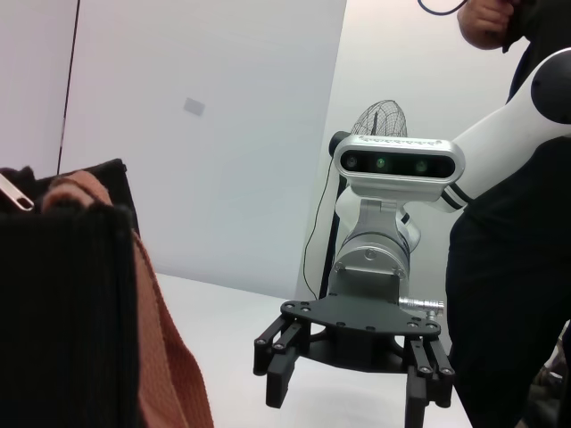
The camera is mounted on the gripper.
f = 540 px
Question: What's the depth to the surface at <68, 48>? (Unit: inches) Answer in a sentence.
Answer: Its depth is about 31.5 in.

Question: Estimate the depth separation of the surface at <366, 13> relative to the surface at <265, 252>. (Unit: inches) Answer in a sentence.
Answer: I'd say 47.0 in.

Question: What's the camera depth reading for the surface at <376, 51>? (Unit: inches) Answer in a sentence.
Answer: It's 80.9 in away.

Question: the depth at the surface at <106, 38>? (Unit: inches) Tell me briefly.
Answer: Roughly 31.5 in from the viewpoint.

Question: How far into the scene is the surface at <189, 188>, counting from the camera? (Unit: inches) Tell me briefly.
Answer: Close to 32.6 in.

